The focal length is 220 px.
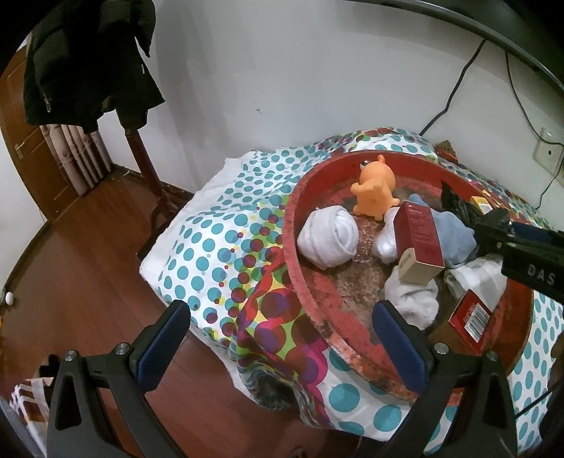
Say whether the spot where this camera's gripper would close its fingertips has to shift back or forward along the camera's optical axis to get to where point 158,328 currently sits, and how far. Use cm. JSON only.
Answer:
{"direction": "back", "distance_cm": 5.6}

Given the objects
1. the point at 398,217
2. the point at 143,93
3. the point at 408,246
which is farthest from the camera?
the point at 143,93

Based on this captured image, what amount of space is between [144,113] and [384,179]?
632mm

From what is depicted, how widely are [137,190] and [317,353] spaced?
174.1 cm

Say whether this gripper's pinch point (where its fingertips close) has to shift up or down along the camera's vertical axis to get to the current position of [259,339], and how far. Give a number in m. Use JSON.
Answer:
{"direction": "down", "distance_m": 0.050}

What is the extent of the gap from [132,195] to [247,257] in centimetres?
150.2

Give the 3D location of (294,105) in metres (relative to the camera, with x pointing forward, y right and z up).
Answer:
(0.490, 0.034, 0.347)

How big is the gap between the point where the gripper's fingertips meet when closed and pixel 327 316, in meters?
0.06

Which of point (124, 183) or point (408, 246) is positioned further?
point (124, 183)

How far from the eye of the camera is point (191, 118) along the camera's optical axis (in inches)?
27.61

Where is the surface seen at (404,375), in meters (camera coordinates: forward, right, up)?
(0.064, 0.050, -0.055)

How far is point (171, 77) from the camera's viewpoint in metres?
0.58

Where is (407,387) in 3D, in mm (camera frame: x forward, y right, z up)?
(59, 50, -58)

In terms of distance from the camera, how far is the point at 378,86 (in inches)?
13.72

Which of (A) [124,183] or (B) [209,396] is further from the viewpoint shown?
(A) [124,183]

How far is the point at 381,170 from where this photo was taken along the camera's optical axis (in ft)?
0.74

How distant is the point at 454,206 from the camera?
0.18 m

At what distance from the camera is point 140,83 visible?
1.369ft

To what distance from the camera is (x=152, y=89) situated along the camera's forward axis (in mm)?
503

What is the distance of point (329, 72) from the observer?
380 millimetres

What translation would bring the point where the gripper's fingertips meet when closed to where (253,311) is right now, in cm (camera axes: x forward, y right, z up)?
(5.0, -2.4, -2.9)

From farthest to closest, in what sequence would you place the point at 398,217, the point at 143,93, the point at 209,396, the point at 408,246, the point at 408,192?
the point at 209,396, the point at 143,93, the point at 408,192, the point at 398,217, the point at 408,246

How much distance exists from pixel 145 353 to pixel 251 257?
0.30 m

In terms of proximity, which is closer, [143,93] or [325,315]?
[325,315]

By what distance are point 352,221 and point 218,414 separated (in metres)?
0.78

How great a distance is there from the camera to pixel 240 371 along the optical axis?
228mm

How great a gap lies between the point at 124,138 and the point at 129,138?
0.93m
